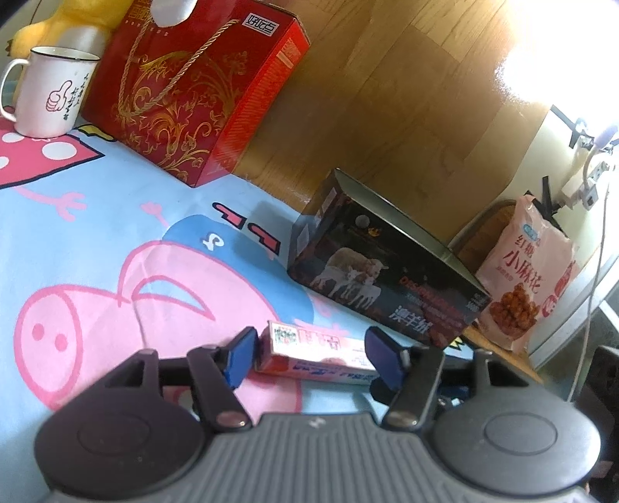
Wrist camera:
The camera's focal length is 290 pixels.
Looking through the camera, the spot at pixel (467, 174) is about 36.3 centimetres away.
The distance of the spot at pixel (277, 492) from the spot at pixel (309, 384) is about 11.7 centimetres.
Between the spot at pixel (209, 252) and the spot at pixel (277, 492), the more distant from the lens is the spot at pixel (209, 252).
